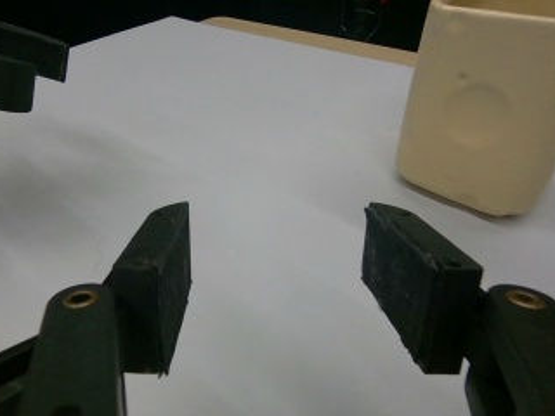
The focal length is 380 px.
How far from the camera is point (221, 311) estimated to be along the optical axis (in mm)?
185

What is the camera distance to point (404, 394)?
0.513ft

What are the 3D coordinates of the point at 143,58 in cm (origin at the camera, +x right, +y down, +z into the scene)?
(-17.0, -18.9, 46.1)

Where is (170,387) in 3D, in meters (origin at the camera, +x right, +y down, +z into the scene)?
(-0.046, 0.076, 0.156)

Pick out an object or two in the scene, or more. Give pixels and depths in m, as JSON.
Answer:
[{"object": "cup", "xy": [505, 99], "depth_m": 0.187}]

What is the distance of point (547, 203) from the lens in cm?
24.4

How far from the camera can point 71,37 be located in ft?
3.89

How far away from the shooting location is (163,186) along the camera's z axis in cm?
26.3

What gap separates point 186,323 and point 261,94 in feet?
0.84

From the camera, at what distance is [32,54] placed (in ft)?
0.69

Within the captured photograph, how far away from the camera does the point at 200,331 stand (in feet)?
0.58

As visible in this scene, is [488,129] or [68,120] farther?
[68,120]

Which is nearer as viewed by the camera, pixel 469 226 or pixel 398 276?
pixel 398 276

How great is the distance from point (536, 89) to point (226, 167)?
0.610 ft

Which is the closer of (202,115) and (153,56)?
(202,115)

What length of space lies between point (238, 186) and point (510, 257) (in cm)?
16.5

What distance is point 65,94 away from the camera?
38.6cm

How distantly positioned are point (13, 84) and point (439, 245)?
178 millimetres
